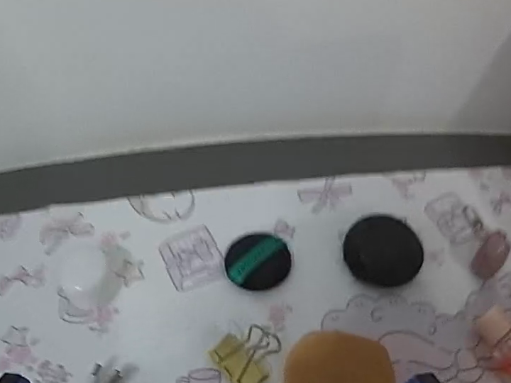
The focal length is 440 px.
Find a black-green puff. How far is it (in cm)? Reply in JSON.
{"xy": [256, 262], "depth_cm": 25.9}
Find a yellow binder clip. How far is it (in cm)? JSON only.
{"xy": [245, 362], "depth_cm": 23.4}
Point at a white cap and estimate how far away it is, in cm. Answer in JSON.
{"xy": [85, 275], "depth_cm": 24.9}
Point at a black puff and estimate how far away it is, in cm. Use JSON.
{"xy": [383, 250], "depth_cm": 25.8}
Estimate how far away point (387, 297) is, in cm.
25.5
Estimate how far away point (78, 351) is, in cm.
24.8
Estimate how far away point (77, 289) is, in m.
0.246
